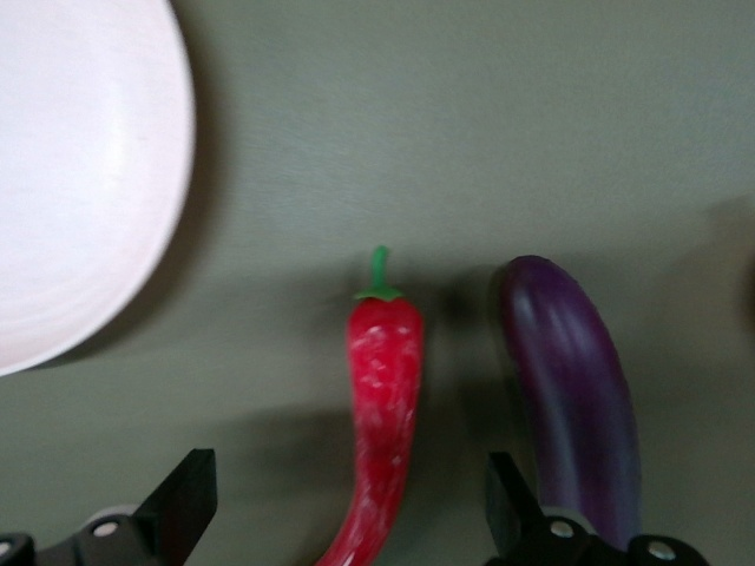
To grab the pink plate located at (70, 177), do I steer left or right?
The pink plate located at (70, 177)? left.
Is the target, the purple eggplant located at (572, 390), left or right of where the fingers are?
Right, that's it.
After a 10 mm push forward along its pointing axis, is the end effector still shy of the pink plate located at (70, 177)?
Yes
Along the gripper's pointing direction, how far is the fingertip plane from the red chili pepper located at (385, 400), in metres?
The red chili pepper located at (385, 400) is 0.014 m ahead.
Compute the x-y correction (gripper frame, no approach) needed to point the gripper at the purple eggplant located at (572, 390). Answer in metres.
In the gripper's frame, pointing the fingers straight at the purple eggplant located at (572, 390) calls for a shift of 0.083 m right and 0.023 m up.
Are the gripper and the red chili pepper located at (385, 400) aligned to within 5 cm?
Yes
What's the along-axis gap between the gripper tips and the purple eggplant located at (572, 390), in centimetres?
1.0 cm in the pointing direction.
